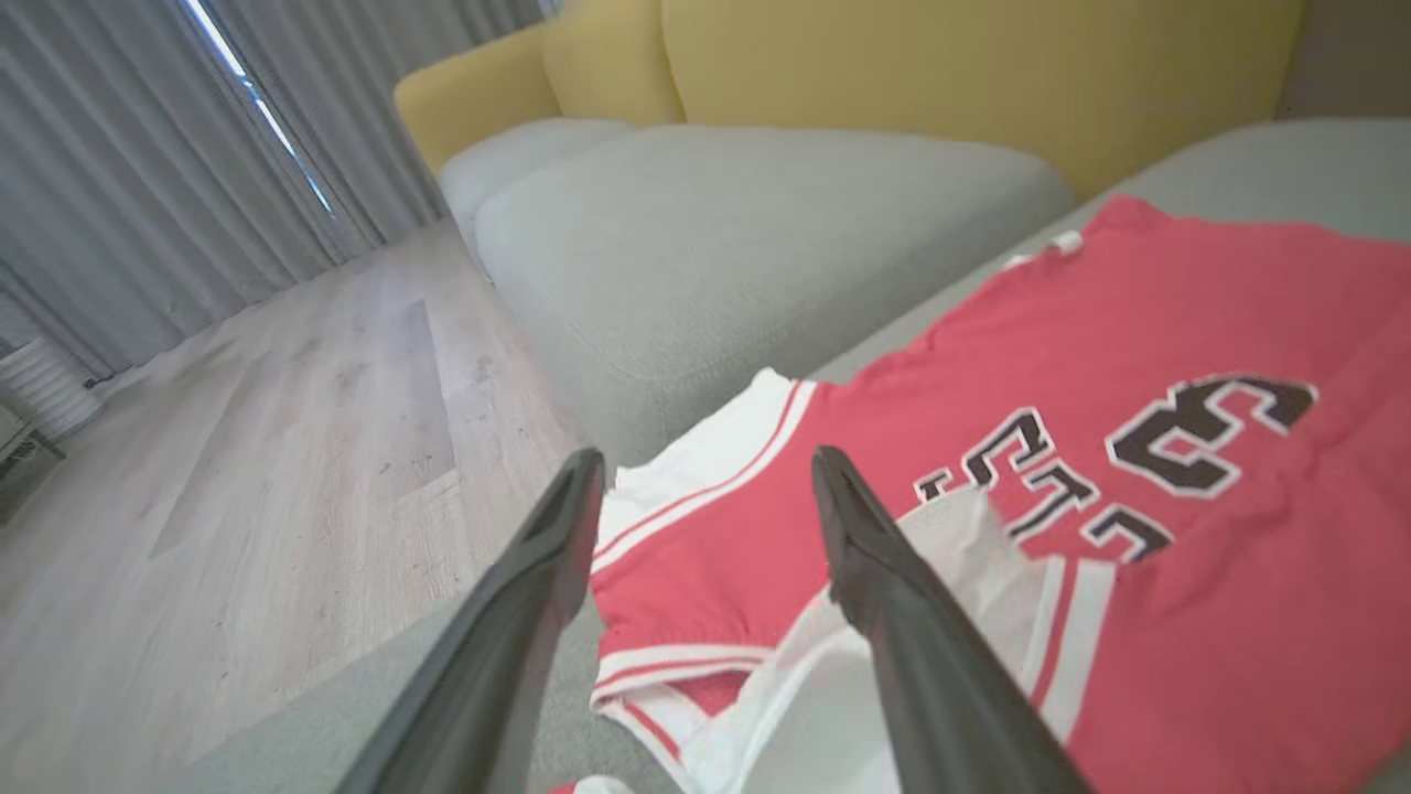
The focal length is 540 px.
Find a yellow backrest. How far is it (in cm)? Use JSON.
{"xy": [1080, 81], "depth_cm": 55.5}
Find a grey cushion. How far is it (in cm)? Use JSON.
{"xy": [702, 251], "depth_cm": 55.7}
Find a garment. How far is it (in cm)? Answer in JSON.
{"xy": [1143, 393], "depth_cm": 23.0}
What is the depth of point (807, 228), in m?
0.54
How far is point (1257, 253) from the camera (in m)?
0.28
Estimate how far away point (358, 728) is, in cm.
24.3
